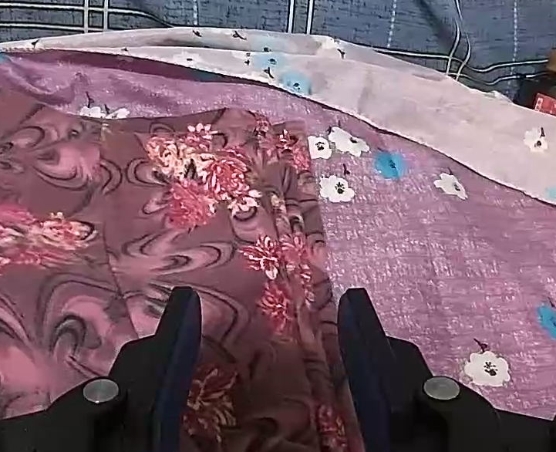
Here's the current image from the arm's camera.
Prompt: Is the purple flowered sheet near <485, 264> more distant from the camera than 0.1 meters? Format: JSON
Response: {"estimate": true}

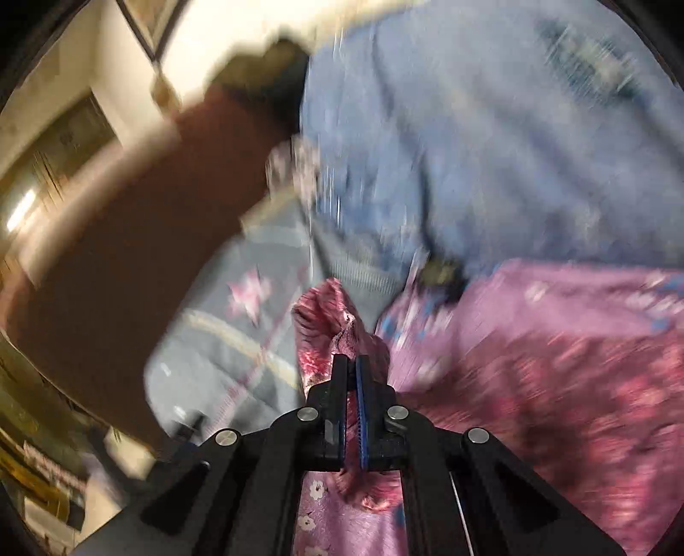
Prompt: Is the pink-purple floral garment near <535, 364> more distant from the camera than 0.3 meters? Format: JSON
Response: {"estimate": false}

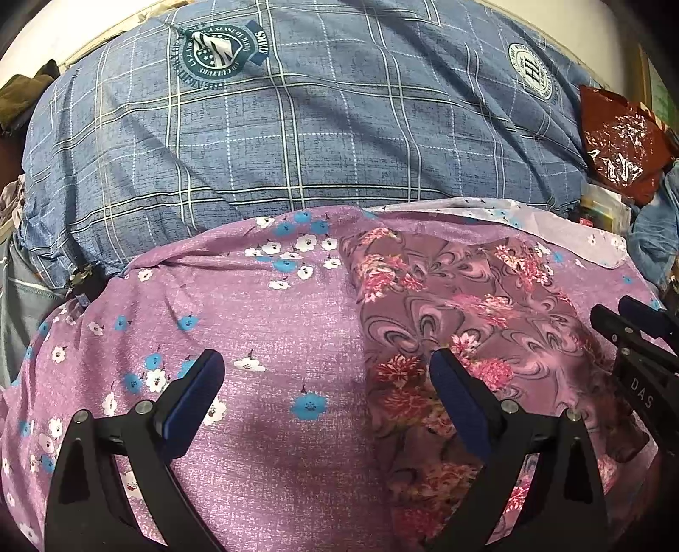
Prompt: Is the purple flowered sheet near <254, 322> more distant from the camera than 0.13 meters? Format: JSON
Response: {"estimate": true}

